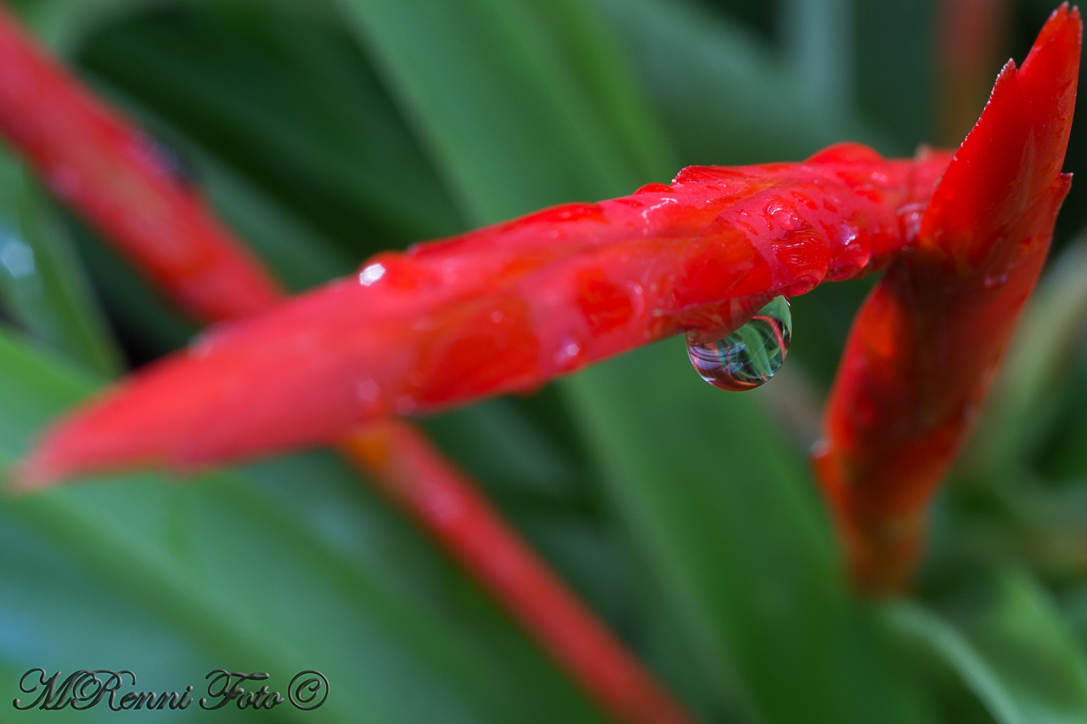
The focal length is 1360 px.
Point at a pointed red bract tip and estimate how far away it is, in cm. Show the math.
Location: (949, 314)
Edge pixels: (853, 571), (1071, 10)
Span in the image = √((1071 - 853)² + (571 - 10)²) = 602 px
Actual span ≈ 2.7 cm
Depth = focal length · actual span / span in the image = 1360 · 2.7 / 602 = 6.1 cm
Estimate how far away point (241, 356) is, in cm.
4.1
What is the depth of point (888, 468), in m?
0.07
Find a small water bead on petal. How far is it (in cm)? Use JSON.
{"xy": [746, 350], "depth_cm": 5.6}
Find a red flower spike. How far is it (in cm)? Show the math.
Location: (504, 306)
Edge pixels: (22, 469), (942, 170)
Span in the image = √((942 - 22)² + (469 - 170)²) = 967 px
Actual span ≈ 3.2 cm
Depth = focal length · actual span / span in the image = 1360 · 3.2 / 967 = 4.5 cm
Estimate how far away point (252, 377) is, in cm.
4.1
